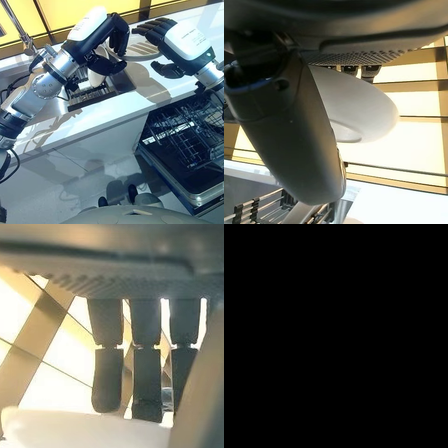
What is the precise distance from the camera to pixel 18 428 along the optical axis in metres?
0.121

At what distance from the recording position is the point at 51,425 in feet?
0.392

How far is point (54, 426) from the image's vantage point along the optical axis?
119mm

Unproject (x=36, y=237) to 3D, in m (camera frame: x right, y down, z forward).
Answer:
(-0.014, -0.018, 0.057)

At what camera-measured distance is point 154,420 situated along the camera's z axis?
0.437 ft

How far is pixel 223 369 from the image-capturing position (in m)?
0.050

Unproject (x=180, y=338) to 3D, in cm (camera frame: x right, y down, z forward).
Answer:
(3.5, 0.1, 12.9)

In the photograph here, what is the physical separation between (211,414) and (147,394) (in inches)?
3.46

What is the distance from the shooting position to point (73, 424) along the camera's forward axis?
11.5cm

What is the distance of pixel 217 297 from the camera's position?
63 mm

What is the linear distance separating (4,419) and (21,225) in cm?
9.7

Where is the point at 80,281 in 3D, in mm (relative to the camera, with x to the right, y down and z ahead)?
(-8, -14, 73)

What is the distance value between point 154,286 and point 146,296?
1.4 cm

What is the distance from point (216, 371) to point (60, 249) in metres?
0.041

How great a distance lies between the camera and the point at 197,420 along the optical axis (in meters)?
0.057

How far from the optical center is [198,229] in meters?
0.046
